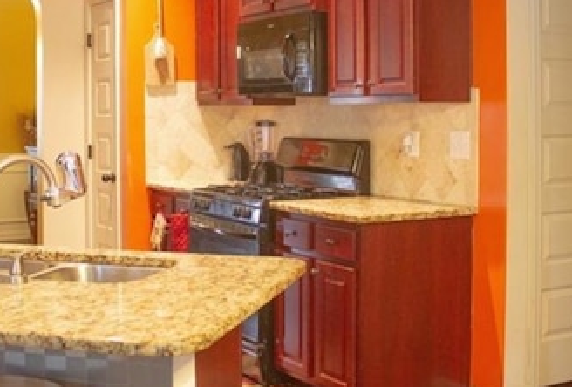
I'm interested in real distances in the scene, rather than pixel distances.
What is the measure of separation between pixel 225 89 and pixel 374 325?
6.69 ft

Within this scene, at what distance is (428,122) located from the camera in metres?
4.19

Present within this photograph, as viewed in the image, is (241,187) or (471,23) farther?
(241,187)

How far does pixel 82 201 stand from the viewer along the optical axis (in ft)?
19.5

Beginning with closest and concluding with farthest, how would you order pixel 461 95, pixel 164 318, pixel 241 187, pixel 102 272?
pixel 164 318, pixel 102 272, pixel 461 95, pixel 241 187

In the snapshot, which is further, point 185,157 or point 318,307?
point 185,157

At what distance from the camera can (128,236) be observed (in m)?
5.36

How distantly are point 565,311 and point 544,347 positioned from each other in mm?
208

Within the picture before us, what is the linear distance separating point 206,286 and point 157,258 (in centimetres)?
49

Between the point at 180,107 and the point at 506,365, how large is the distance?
8.63 ft

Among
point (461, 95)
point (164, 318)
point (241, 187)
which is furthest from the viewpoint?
point (241, 187)

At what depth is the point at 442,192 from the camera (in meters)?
4.12

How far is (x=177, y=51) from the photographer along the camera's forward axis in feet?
18.0

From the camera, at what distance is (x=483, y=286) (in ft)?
12.9

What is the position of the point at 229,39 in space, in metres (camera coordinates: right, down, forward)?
(-0.34, -0.93, 5.21)

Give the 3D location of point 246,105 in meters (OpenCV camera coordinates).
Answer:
(-0.25, -0.55, 5.42)

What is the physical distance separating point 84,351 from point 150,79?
3723 millimetres

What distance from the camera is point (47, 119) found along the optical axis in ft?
19.1

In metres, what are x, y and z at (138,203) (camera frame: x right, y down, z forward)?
(-0.91, 0.06, 5.36)

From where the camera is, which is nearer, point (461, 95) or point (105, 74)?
point (461, 95)

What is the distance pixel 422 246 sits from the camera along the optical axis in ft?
12.7

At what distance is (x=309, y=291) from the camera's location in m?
4.01

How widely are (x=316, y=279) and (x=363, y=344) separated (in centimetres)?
38
